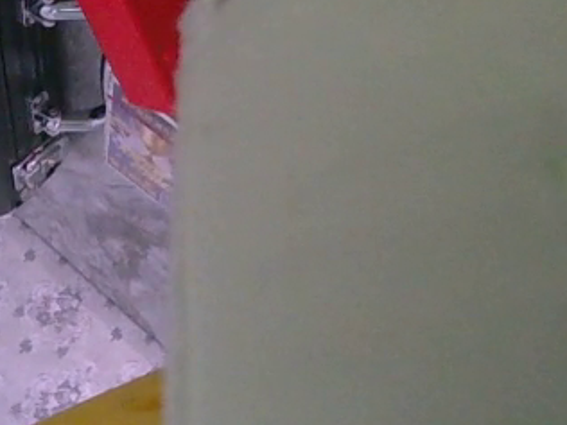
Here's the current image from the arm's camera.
### Measure how far point column 38, row 298 and point column 282, row 422 are from each other.
A) 140.9 centimetres
B) 29.6 centimetres
C) 64.6 centimetres
C

### Quick one: depth of point column 38, row 298?
A) 36.0 centimetres
B) 67.4 centimetres
B

### Point column 101, row 164 and point column 31, row 346: distance?
A) 55.4 centimetres
B) 30.0 centimetres
B

### What depth does the camera see point column 31, row 346 at?
A) 65.9 centimetres
B) 111.8 centimetres
A

### Does point column 83, row 51 sit beyond the 14 centimetres mark from the camera?
A) Yes
B) No
A

### Work out how far point column 101, row 164 is from the camera's viewpoint.
A) 20.2 centimetres
B) 43.7 centimetres
B

### Is the distance from the camera to point column 201, row 416 smaller than the distance from the camera to point column 124, row 253?
A) No
B) Yes
B

